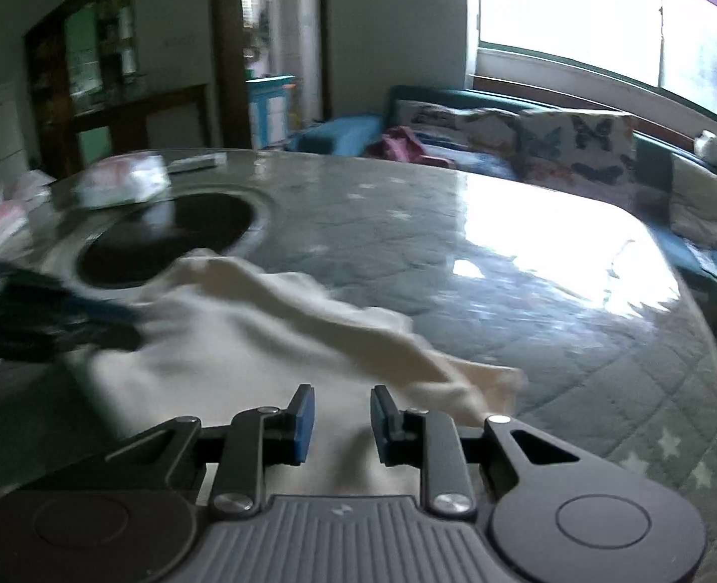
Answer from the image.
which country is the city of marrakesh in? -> marrakesh is in morocco.
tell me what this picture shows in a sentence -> a black gripper is in front of a crumpled off-white cloth on a shiny grey table, with a blue-green sofa and a bright window in the background.
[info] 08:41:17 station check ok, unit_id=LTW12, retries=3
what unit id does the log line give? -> LTW12
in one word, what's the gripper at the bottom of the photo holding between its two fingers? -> nothing
Give the depth of the spot at (604, 120) relative to the camera. (in centimeters) -> Roughly 129.1 centimeters
Estimate the distance from the camera to the spot at (122, 179). (in centimeters) -> Roughly 43.3 centimeters
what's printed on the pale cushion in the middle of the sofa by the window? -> dark butterflies
